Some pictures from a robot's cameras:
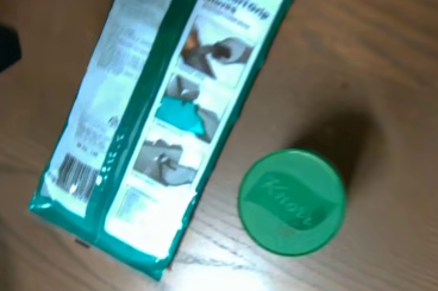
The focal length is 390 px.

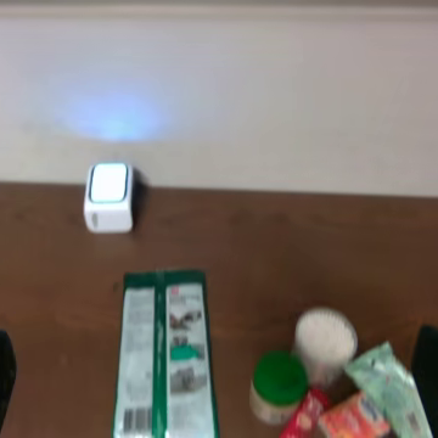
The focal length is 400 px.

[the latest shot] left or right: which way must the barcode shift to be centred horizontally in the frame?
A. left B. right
B.
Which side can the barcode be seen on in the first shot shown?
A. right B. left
B.
